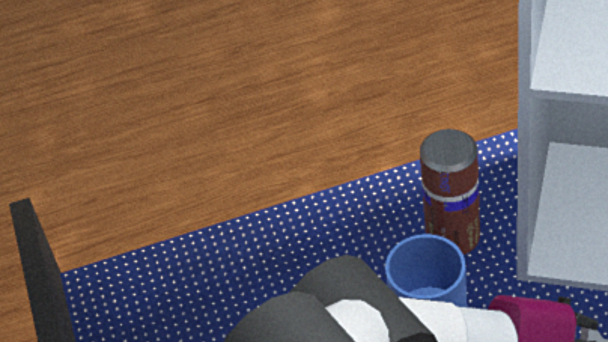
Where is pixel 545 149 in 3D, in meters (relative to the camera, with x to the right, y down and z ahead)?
(0.240, -0.021, 1.308)

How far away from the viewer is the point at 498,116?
2497 millimetres

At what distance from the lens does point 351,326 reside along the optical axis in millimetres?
826

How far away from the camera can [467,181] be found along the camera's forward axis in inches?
47.36

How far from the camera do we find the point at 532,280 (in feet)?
4.119

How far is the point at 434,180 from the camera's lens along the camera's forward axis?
1.202 meters

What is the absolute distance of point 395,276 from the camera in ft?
4.001

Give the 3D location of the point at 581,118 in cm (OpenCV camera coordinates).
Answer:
(27.8, -5.3, 131.7)

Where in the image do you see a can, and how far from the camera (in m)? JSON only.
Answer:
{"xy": [450, 187], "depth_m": 1.202}

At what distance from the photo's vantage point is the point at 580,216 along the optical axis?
1288mm

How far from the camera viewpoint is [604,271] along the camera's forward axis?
124.2 centimetres
